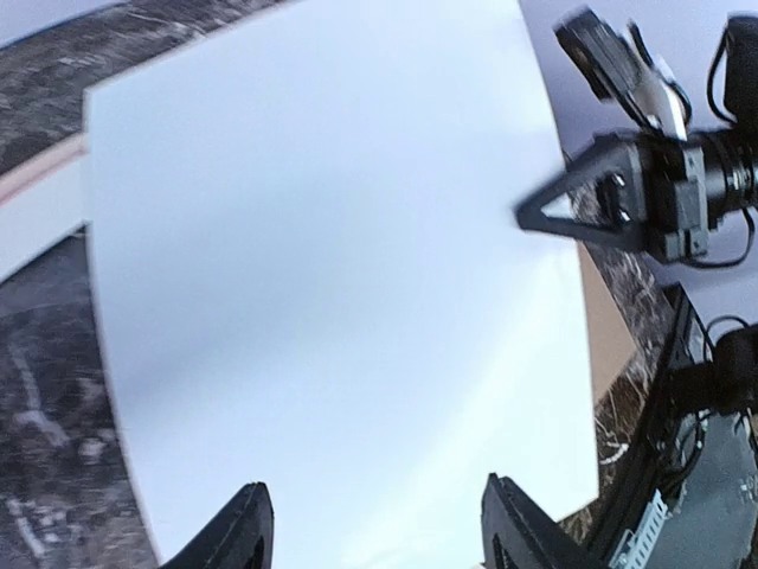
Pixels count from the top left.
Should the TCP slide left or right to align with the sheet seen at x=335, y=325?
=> Left
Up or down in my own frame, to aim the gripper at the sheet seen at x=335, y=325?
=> Down
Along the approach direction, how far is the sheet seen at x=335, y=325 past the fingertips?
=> 5 inches
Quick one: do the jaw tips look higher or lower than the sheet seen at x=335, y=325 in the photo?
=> Lower
